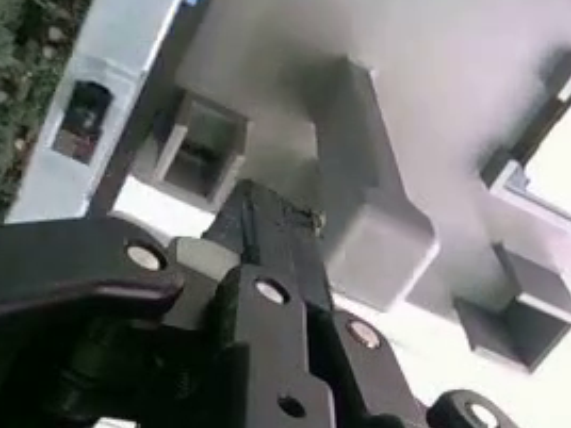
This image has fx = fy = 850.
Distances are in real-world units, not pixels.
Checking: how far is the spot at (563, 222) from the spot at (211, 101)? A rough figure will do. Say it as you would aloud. Sixteen centimetres
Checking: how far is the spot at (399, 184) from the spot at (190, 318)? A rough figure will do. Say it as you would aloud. Sixteen centimetres
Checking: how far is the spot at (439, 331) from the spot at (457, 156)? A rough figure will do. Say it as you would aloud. Ten centimetres
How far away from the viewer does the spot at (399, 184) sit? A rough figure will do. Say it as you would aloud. Twenty-six centimetres
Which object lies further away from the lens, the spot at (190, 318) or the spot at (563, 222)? The spot at (563, 222)
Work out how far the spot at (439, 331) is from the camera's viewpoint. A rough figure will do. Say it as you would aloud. Forty-three centimetres
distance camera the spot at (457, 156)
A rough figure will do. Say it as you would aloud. Thirty-eight centimetres
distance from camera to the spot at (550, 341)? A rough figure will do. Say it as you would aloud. Thirty-eight centimetres
